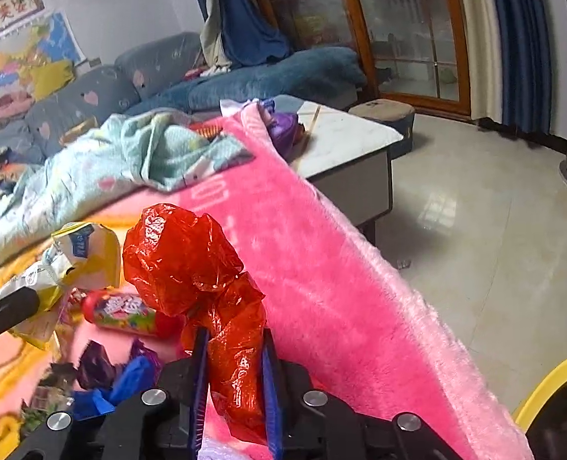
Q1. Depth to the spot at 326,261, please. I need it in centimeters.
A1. 25.5 cm

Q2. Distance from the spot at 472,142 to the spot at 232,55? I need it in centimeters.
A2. 179.9 cm

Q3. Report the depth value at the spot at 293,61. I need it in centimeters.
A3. 175.0 cm

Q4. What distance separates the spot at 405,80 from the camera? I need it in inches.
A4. 81.6 in

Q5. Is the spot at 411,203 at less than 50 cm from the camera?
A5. no

